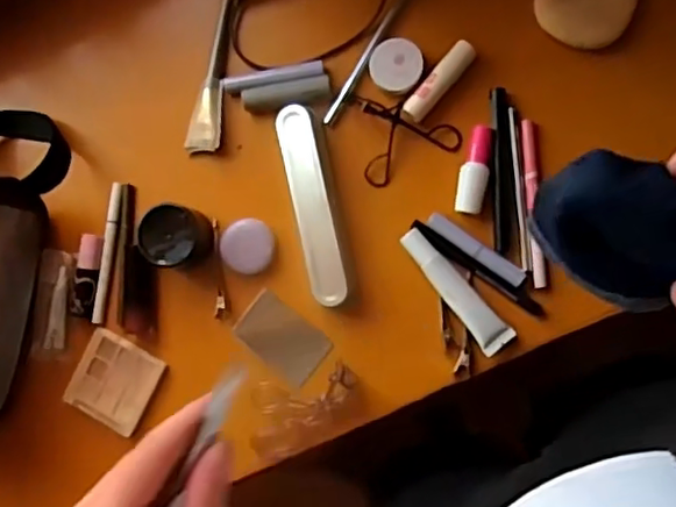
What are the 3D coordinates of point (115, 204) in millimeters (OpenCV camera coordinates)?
(-194, -43, 622)

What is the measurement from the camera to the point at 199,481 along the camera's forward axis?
296 millimetres

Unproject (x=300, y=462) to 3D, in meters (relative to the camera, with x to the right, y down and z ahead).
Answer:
(-0.052, 0.289, 0.993)

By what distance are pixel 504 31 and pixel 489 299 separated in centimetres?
21.7

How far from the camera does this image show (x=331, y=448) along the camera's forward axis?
39.96 inches

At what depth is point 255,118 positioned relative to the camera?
615mm

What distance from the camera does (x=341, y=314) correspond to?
59.4 centimetres

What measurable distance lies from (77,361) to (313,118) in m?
0.296

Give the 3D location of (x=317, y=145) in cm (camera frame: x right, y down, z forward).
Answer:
(-1.7, -8.9, 59.2)

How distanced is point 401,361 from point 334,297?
7.6cm

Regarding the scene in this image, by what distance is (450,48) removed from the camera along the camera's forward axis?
23.24 inches

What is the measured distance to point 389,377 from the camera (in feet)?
1.916

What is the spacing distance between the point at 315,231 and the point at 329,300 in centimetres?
5.6

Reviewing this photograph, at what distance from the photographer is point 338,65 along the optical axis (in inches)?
23.90

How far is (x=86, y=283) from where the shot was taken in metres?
0.616

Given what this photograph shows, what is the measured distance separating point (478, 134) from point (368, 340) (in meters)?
0.189

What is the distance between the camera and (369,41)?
0.603 meters

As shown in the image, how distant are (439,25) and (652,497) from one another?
39.7 cm
